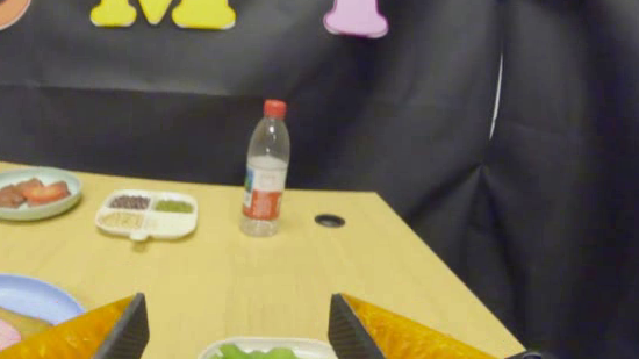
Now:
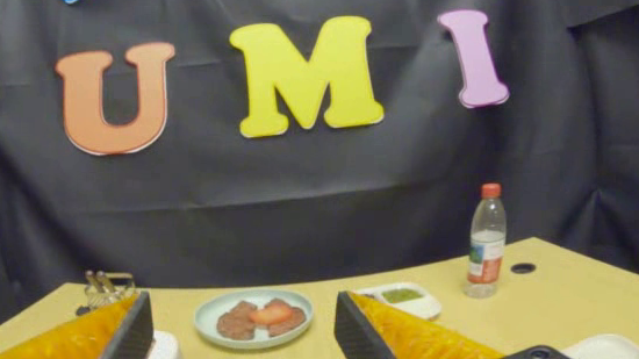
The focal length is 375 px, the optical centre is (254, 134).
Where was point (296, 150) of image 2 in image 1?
[140, 44]
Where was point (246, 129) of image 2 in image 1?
[96, 17]
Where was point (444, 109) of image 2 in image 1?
[303, 28]
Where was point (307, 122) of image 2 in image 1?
[154, 17]
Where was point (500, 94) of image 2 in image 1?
[375, 27]
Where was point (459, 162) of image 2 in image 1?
[308, 87]
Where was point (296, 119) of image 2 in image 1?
[144, 12]
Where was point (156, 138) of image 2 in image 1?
[18, 19]
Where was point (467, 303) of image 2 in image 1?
[226, 230]
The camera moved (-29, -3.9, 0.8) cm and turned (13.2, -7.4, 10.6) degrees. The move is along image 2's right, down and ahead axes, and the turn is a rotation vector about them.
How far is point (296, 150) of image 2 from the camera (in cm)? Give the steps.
In image 1: (140, 44)
Lens distortion: too large to triangulate
Depth ≈ 85.3 cm
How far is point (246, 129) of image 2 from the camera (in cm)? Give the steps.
In image 1: (96, 17)
Lens distortion: too large to triangulate
Depth ≈ 86.1 cm
